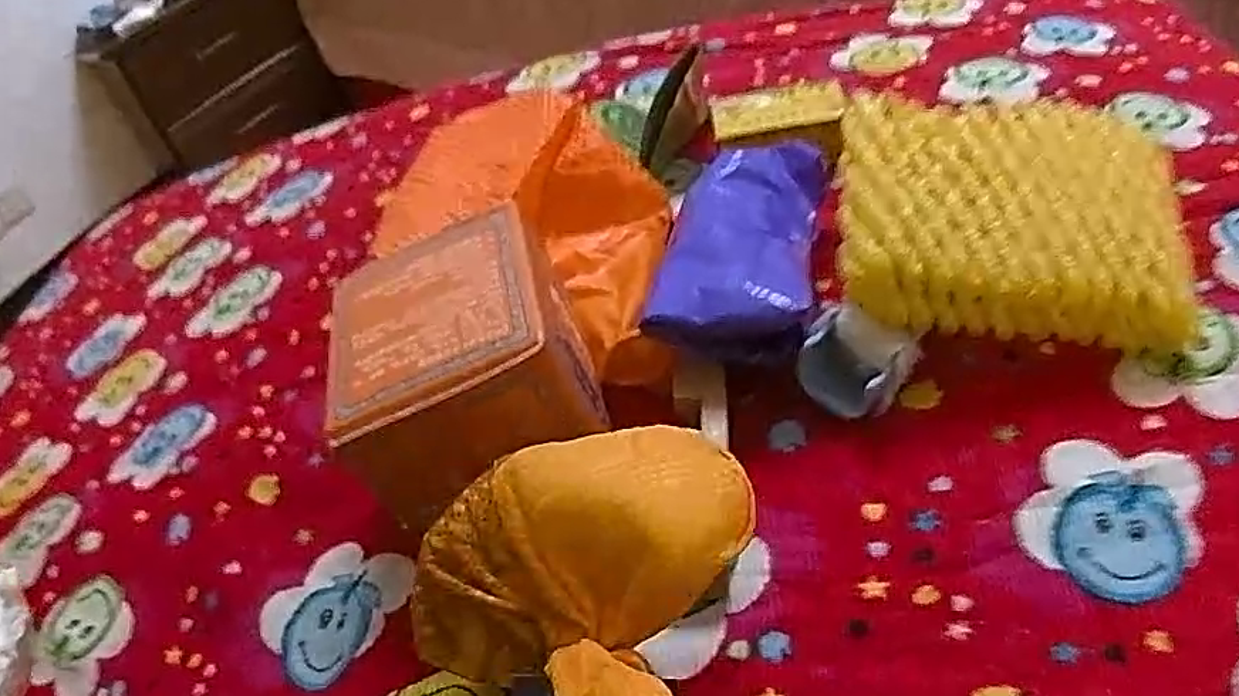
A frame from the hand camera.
Input: For the purple wrapper, is its width over 5.2 centimeters? (yes/no)
Output: no
Input: Any idea how far the orange carton @ x=453, y=360 is from the yellow bumpy sponge @ x=1015, y=232, in cm? Digits only.
Output: 11.2
Input: What distance separates the purple wrapper from the camera, in cm? Digits only.
Output: 17.9
Input: Tell me the distance from the camera to the orange tied bag. (Unit: cm) Digits only.
Output: 12.9
Input: What's the depth to the yellow bumpy sponge, in cm? Digits only.
Output: 15.7
